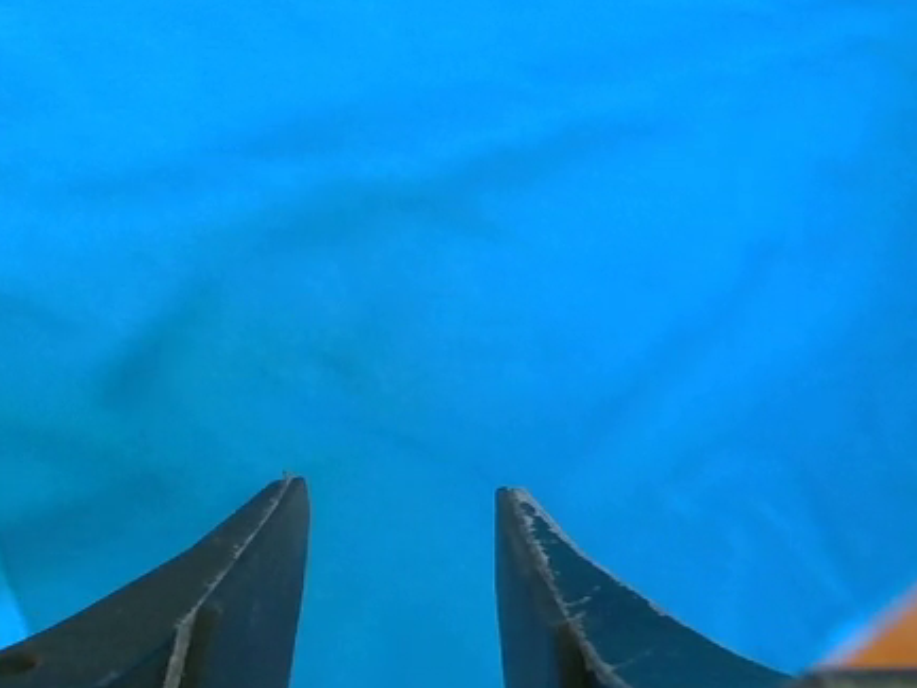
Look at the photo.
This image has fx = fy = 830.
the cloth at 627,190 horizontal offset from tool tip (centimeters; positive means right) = 6.8
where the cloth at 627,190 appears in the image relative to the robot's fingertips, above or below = above
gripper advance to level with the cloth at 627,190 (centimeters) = 14.0
